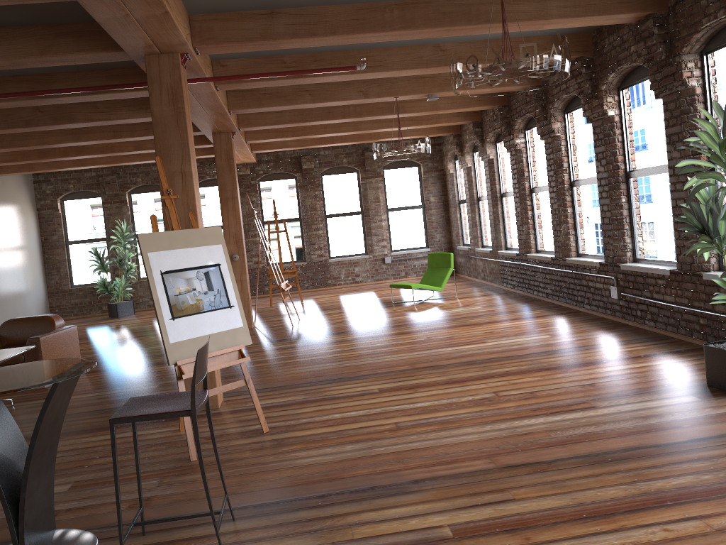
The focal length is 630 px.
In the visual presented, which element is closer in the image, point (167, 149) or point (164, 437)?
point (164, 437)

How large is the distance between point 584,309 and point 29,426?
6.52 m

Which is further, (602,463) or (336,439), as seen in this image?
(336,439)

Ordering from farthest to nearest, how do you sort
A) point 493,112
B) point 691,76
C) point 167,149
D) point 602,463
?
1. point 493,112
2. point 691,76
3. point 167,149
4. point 602,463

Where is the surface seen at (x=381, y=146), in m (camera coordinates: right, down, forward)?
(0.24, -1.29, 8.34)

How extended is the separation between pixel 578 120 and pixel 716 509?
20.5 feet

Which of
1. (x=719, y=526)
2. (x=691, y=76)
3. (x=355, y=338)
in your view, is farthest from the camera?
(x=355, y=338)

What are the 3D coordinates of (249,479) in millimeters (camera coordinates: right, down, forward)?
(-687, 1432, 3816)

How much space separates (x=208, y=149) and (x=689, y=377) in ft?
32.6

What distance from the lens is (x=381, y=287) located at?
14.0 meters

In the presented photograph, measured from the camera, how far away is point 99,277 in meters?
14.4

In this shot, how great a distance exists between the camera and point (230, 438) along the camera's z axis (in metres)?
4.62

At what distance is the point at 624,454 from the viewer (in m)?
3.60

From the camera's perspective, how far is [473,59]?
403cm

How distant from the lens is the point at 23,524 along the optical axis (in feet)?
9.48

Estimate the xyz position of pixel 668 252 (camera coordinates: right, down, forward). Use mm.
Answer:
(3207, 100, 6584)

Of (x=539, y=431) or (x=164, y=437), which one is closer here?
(x=539, y=431)

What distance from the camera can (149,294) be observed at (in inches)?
565

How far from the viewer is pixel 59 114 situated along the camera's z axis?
26.4 feet

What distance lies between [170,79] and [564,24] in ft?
11.9

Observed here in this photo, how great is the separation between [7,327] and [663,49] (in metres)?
8.00

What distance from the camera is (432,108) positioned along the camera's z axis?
10057mm

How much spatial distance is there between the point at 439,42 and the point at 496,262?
5.70m
